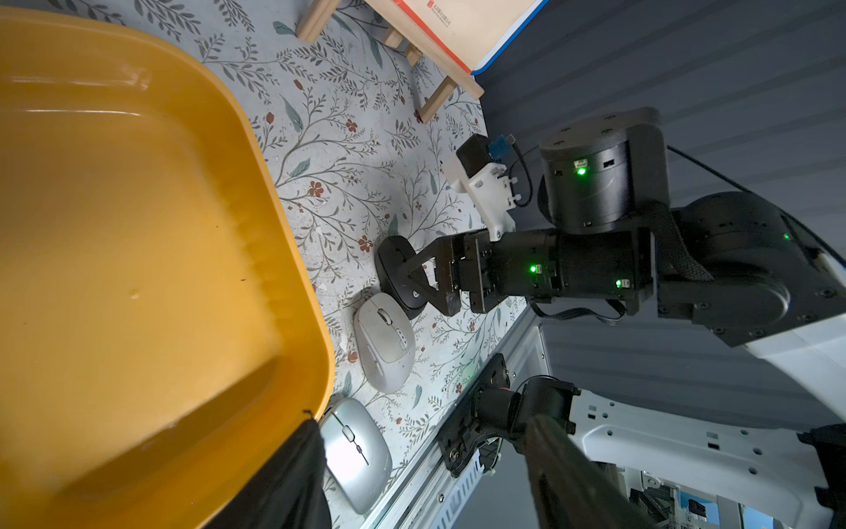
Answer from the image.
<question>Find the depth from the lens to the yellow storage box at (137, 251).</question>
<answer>It's roughly 19.0 cm from the lens.</answer>
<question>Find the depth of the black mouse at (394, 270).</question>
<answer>It's roughly 32.8 cm from the lens.</answer>
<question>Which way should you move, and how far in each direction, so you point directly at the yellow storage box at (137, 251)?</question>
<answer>I'd say 18.2 cm left and 0.9 cm up.</answer>
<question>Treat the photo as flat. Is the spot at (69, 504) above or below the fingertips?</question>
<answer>In the photo, the spot at (69, 504) is below the fingertips.</answer>
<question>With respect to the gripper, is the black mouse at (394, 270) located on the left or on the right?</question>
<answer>My answer: left.</answer>
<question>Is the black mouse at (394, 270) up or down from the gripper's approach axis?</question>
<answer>Move down.</answer>
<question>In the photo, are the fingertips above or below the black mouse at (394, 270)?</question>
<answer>The fingertips appear below the black mouse at (394, 270) in the photo.</answer>
